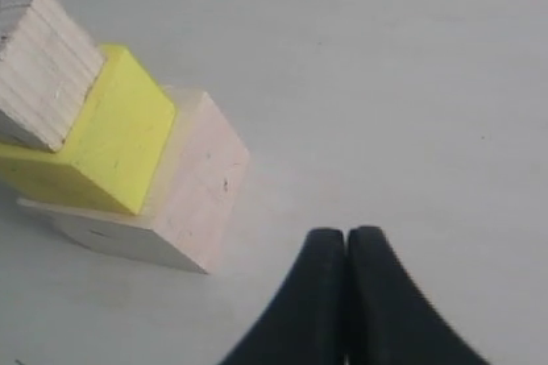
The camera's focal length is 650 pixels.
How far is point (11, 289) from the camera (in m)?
0.407
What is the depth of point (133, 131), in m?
0.308
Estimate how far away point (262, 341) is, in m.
0.079
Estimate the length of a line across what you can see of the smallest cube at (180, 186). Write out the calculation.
Physical span: about 10.7 cm
Endpoints: (95, 249), (242, 142)
Apparent span = sqrt((242 - 95)^2 + (249 - 142)^2) = 182 px
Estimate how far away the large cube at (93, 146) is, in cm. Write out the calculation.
Physical span: about 8.3 cm
Endpoints: (22, 193), (168, 97)
Apparent span = sqrt((168 - 22)^2 + (193 - 97)^2) = 175 px
Distance from the camera = focal length * physical span / apparent span = 650 * 8.3 / 175 = 30.8 cm
